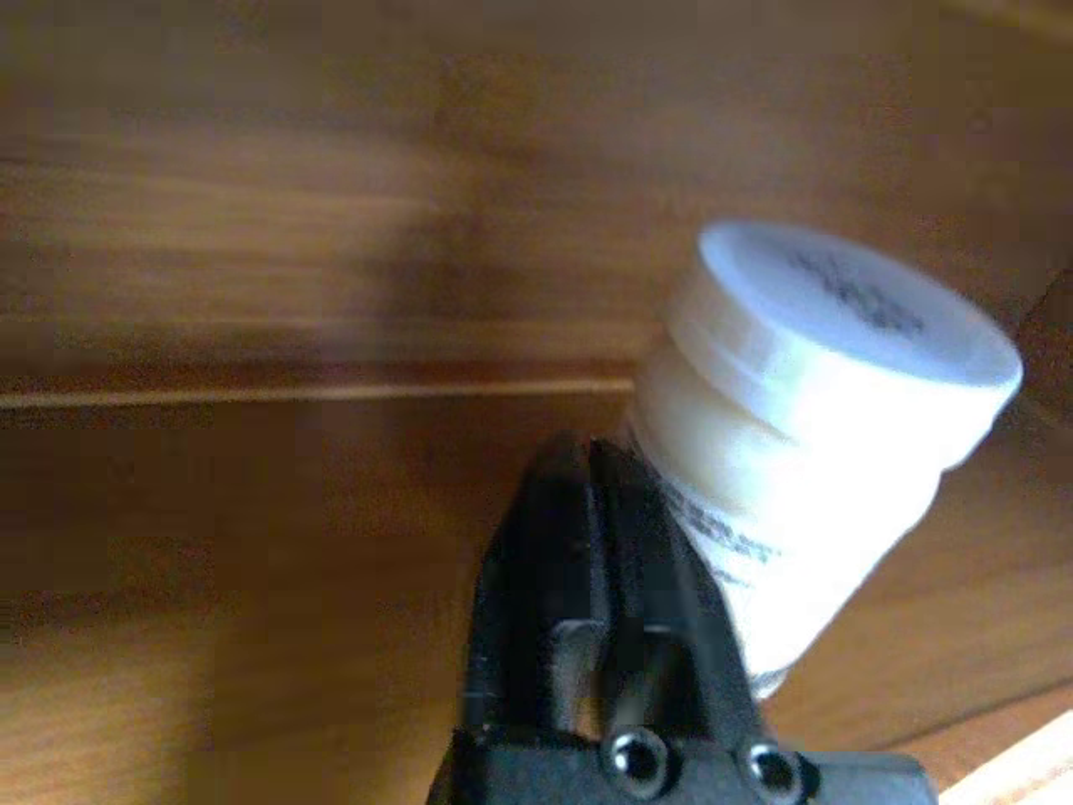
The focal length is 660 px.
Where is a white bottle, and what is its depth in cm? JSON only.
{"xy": [817, 378], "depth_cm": 7.2}
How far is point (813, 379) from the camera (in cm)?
7.2
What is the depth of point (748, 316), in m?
0.075
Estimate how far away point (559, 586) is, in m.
0.069
